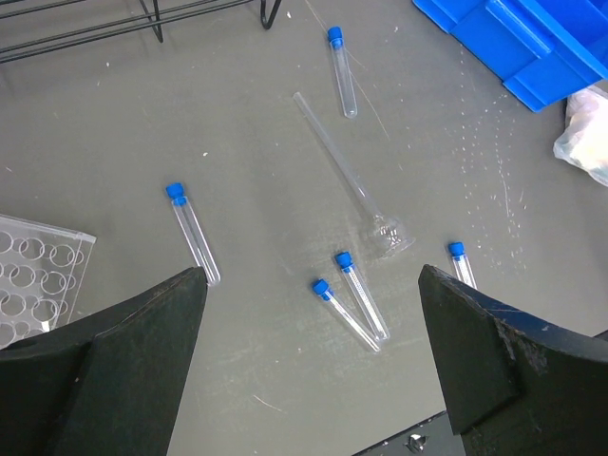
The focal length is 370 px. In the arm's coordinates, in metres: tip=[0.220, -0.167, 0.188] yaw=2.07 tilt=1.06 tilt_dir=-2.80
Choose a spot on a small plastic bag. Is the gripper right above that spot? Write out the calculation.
Small plastic bag: pixel (581, 146)
Going straight down, the gripper lands at: (257, 284)
Offset right in the picture ≈ 0.344 m
Offset up in the picture ≈ 0.148 m
Picture right, in the arm's axes = (cos(yaw), sin(yaw)) = (cos(2.07), sin(2.07)) = (-0.479, 0.878)
Picture up, in the arm's axes = (-sin(yaw), cos(yaw)) = (-0.878, -0.479)
Move = offset right × picture right + offset up × picture up = 0.344 × (-0.479, 0.878) + 0.148 × (-0.878, -0.479) = (-0.295, 0.231) m
Target = tip + move = (0.220, -0.167) + (-0.295, 0.231) = (-0.075, 0.064) m
Length of the move = √((-0.295)² + 0.231²) = 0.375 m
Lined up (within 0.02 m)? 0.375 ≥ 0.02, so no
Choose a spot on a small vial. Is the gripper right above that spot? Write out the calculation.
Small vial: pixel (355, 280)
Going straight down, the gripper lands at: (257, 284)
Offset right in the picture ≈ 0.087 m
Offset up in the picture ≈ 0.004 m
Picture right, in the arm's axes = (cos(yaw), sin(yaw)) = (cos(2.07), sin(2.07)) = (-0.479, 0.878)
Picture up, in the arm's axes = (-sin(yaw), cos(yaw)) = (-0.878, -0.479)
Move = offset right × picture right + offset up × picture up = 0.087 × (-0.479, 0.878) + 0.004 × (-0.878, -0.479) = (-0.045, 0.074) m
Target = tip + move = (0.220, -0.167) + (-0.045, 0.074) = (0.175, -0.093) m
Length of the move = √((-0.045)² + 0.074²) = 0.087 m
Lined up (within 0.02 m)? 0.087 ≥ 0.02, so no
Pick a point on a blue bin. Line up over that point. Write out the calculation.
Blue bin: pixel (545, 47)
Going straight down, the gripper lands at: (257, 284)
Offset right in the picture ≈ 0.248 m
Offset up in the picture ≈ 0.214 m
Picture right, in the arm's axes = (cos(yaw), sin(yaw)) = (cos(2.07), sin(2.07)) = (-0.479, 0.878)
Picture up, in the arm's axes = (-sin(yaw), cos(yaw)) = (-0.878, -0.479)
Move = offset right × picture right + offset up × picture up = 0.248 × (-0.479, 0.878) + 0.214 × (-0.878, -0.479) = (-0.307, 0.115) m
Target = tip + move = (0.220, -0.167) + (-0.307, 0.115) = (-0.087, -0.052) m
Length of the move = √((-0.307)² + 0.115²) = 0.328 m
Lined up already (within 0.02 m)? 0.328 ≥ 0.02, so no
